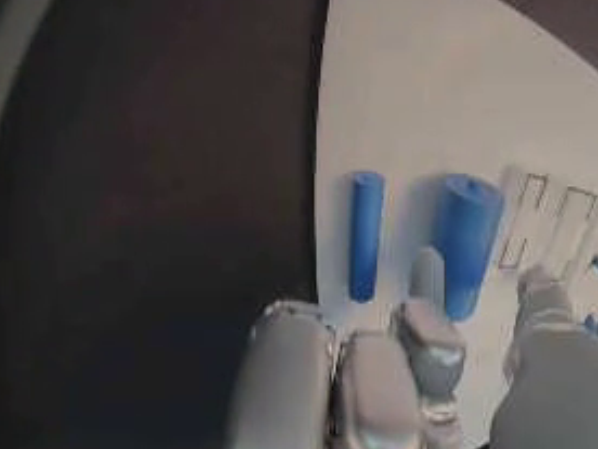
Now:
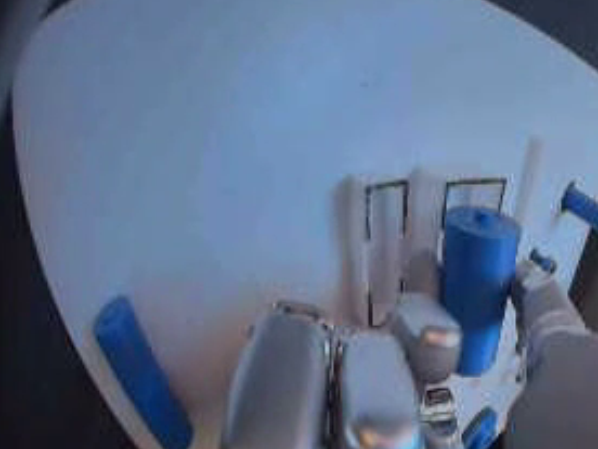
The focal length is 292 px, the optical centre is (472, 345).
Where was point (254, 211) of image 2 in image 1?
[457, 159]
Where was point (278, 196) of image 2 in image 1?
[472, 156]
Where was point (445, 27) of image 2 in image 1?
[577, 85]
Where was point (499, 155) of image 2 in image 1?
[589, 177]
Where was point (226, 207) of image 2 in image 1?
[444, 148]
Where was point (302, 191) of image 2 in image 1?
[485, 159]
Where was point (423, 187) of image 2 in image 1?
[550, 184]
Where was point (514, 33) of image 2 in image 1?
out of view
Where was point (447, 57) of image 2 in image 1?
[575, 104]
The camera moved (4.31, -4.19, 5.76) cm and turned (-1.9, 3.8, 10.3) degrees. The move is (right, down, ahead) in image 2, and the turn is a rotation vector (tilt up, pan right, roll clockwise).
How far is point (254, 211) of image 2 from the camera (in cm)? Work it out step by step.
Match in image 1: (457, 159)
Lens distortion: too large to triangulate
Depth by eye ≈ 7.9 cm
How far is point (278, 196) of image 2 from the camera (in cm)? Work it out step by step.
Match in image 1: (472, 156)
Lens distortion: too large to triangulate
Depth by eye ≈ 8.3 cm
